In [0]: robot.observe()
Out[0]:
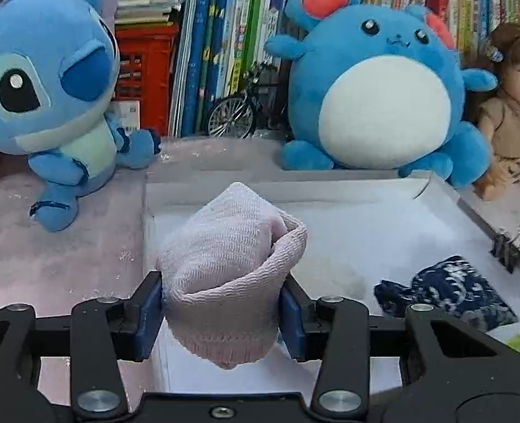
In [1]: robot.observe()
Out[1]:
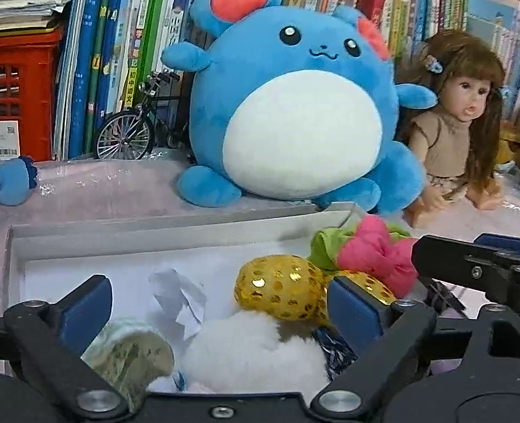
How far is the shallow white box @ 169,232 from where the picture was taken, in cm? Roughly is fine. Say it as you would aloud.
Thirty centimetres

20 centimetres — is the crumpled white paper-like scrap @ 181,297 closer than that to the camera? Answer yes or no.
No

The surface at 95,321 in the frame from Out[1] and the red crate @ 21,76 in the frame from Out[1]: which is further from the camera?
The red crate @ 21,76 in the frame from Out[1]

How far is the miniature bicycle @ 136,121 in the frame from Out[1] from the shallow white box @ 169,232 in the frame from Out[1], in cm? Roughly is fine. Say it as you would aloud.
Sixteen centimetres

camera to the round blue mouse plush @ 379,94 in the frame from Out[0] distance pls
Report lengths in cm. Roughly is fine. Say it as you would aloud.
Thirty-eight centimetres

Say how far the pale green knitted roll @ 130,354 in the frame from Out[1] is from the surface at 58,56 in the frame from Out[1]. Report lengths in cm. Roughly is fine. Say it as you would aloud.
Thirty centimetres

